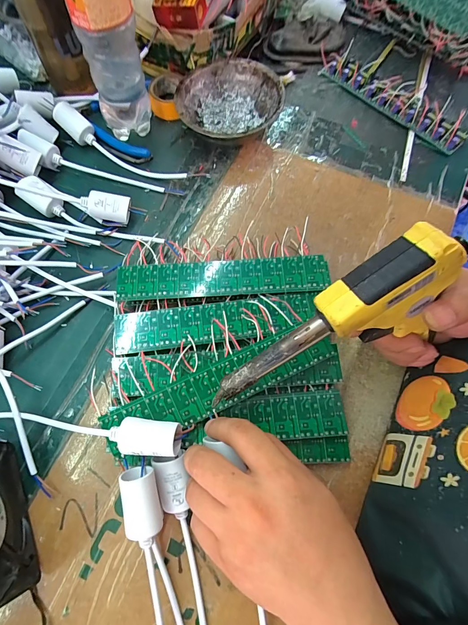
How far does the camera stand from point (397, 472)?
0.254 metres

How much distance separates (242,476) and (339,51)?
561 millimetres

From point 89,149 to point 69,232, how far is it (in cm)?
13.0

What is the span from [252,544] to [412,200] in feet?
1.321

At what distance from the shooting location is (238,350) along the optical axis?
0.275 meters

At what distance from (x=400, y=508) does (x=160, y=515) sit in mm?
178

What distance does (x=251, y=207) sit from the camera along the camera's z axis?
0.390 metres

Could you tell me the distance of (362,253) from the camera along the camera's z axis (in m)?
0.378

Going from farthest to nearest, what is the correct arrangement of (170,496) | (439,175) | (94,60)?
(439,175)
(94,60)
(170,496)

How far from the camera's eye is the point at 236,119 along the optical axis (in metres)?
0.431

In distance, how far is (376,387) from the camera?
0.318m

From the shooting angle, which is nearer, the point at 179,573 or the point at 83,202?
the point at 179,573

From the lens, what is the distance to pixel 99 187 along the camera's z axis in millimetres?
402

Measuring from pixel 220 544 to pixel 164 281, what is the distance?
0.222 m

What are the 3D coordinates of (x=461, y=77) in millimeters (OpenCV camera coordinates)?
(295, -306, 486)

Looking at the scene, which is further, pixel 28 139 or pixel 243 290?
pixel 28 139

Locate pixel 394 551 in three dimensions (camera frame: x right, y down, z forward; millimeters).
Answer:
(118, 180, 239)

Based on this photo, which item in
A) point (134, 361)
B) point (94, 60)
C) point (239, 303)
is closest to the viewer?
point (134, 361)

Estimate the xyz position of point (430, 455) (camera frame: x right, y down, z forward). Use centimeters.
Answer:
(14.4, 10.8, 24.6)

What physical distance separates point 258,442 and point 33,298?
27.7 cm

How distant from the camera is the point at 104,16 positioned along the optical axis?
303 mm

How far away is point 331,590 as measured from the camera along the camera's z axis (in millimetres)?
172
